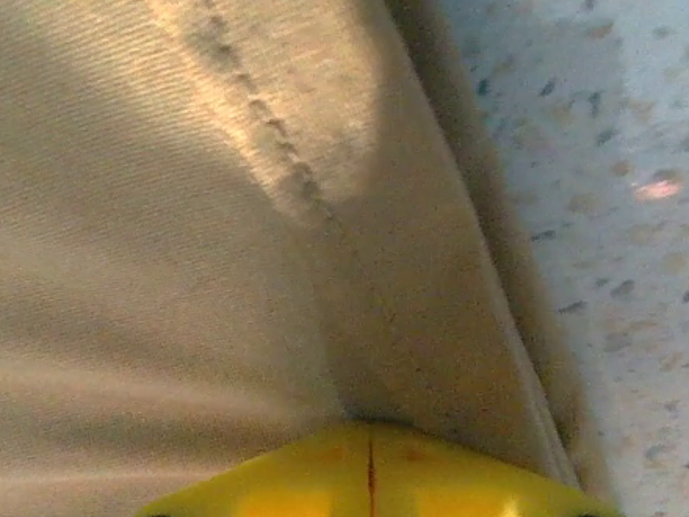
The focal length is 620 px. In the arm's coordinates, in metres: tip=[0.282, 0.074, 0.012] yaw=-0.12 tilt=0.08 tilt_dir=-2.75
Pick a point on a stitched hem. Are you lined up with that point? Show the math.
Stitched hem: pixel (221, 77)
Where the gripper would land: (372, 435)
Offset right in the image ~ -0.017 m
Offset up in the image ~ 0.056 m
Image right, in the arm's axes = (cos(yaw), sin(yaw)) = (cos(-0.12), sin(-0.12)) = (0.993, -0.120)
Image up, in the arm's axes = (-sin(yaw), cos(yaw)) = (0.120, 0.993)
Move = offset right * image right + offset up * image up = -0.017 * (0.993, -0.120) + 0.056 * (0.120, 0.993) = (-0.010, 0.058) m
New position = tip + move = (0.282, 0.074) + (-0.010, 0.058) = (0.272, 0.132) m
Distance to move = sqrt((-0.010)**2 + 0.058**2) = 0.059 m
Lined up (within 0.02 m)? 0.059 >= 0.02, so no
